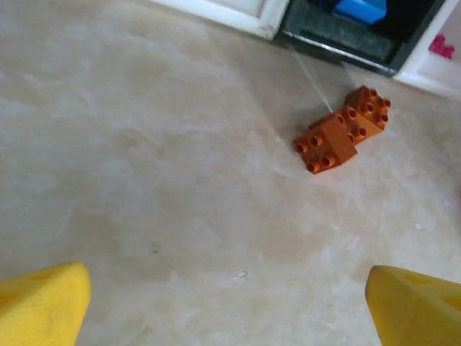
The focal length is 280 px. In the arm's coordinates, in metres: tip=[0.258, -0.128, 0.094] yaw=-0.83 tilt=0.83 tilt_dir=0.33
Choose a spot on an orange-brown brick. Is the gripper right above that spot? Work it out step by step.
Orange-brown brick: at (325, 147)
Going straight down, the gripper lands at: (171, 269)
Offset right in the picture ≈ 0.096 m
Offset up in the picture ≈ 0.081 m
Picture right, in the arm's axes = (cos(yaw), sin(yaw)) = (cos(-0.83), sin(-0.83)) = (0.675, -0.738)
Picture up, in the arm's axes = (-sin(yaw), cos(yaw)) = (0.738, 0.675)
Move = offset right · picture right + offset up · picture up = 0.096 · (0.675, -0.738) + 0.081 · (0.738, 0.675) = (0.125, -0.016) m
Target = tip + move = (0.258, -0.128) + (0.125, -0.016) = (0.383, -0.144) m
Length of the move = √(0.125² + (-0.016)²) = 0.126 m
Lined up (within 0.02 m)? 0.126 ≥ 0.02, so no
